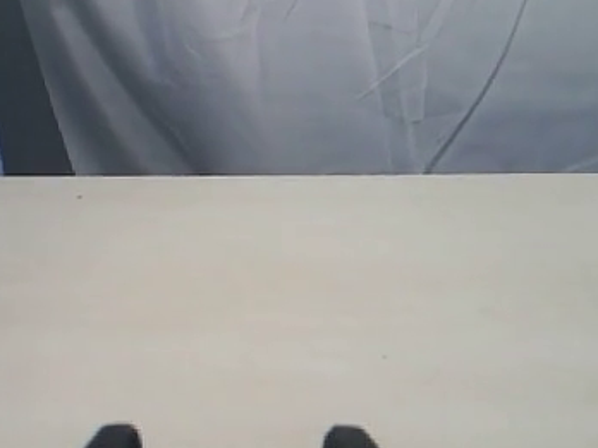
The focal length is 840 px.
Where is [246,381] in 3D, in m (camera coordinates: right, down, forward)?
(-0.028, 0.084, 0.447)

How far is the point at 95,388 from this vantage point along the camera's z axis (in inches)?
17.27

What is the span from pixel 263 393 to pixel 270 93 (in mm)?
445

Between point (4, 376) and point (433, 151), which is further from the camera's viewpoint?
point (433, 151)

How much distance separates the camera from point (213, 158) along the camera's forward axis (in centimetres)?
88.5

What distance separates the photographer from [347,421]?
1.379 feet

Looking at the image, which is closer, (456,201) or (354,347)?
(354,347)

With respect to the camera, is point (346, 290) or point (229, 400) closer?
point (229, 400)

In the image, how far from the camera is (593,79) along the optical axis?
2.623ft

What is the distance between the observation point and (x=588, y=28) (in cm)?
77.7

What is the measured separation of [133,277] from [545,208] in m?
0.31

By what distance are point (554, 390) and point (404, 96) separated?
42.4 centimetres

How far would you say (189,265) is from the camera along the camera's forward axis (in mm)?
563

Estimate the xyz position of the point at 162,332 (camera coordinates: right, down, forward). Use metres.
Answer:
(-0.080, 0.063, 0.488)

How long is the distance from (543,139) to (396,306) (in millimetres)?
378

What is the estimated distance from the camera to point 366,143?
2.763 ft

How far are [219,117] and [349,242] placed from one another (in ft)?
1.02

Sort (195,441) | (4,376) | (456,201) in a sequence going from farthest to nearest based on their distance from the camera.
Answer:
(456,201), (4,376), (195,441)

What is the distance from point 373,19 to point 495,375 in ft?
1.38

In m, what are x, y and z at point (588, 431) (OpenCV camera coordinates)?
(0.138, 0.100, 0.417)

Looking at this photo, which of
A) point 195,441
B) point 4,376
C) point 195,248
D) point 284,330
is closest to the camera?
point 195,441

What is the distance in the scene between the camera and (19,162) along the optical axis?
41.59 inches

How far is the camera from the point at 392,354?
47.2 centimetres
